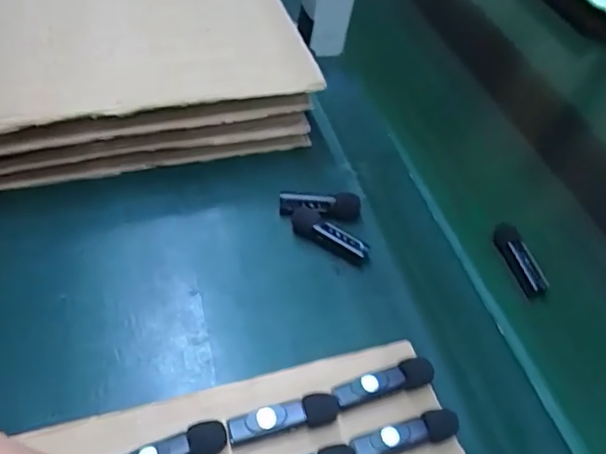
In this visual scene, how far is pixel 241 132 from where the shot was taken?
0.45 m

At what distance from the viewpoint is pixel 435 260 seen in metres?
0.42

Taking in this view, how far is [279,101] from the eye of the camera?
43.4 centimetres

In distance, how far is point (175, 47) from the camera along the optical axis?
2.038ft

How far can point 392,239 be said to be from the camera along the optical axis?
42.3cm

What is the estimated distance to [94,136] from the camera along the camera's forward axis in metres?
0.41

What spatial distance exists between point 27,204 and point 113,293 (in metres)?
0.12

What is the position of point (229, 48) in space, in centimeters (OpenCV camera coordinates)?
(-9.1, -21.9, 64.5)

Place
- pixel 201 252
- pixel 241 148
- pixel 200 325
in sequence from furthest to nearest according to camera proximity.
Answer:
pixel 241 148, pixel 201 252, pixel 200 325

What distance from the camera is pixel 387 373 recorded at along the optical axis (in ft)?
1.07

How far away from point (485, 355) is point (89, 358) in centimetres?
27.2

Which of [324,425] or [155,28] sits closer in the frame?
[324,425]

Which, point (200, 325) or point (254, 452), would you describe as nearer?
point (254, 452)

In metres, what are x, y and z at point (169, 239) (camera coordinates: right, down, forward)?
(-0.102, 0.009, 0.401)

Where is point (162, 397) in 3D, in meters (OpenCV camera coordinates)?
(-0.086, 0.104, 0.321)

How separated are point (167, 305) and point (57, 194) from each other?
5.90 inches

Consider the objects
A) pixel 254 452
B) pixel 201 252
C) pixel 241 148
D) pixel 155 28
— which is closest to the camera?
pixel 254 452

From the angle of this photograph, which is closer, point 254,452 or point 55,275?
point 254,452

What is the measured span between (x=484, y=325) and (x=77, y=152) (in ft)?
1.12

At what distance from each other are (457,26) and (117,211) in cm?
105.5

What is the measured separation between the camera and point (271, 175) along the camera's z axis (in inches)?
17.95

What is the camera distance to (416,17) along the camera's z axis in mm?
716

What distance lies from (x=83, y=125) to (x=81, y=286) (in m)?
0.12
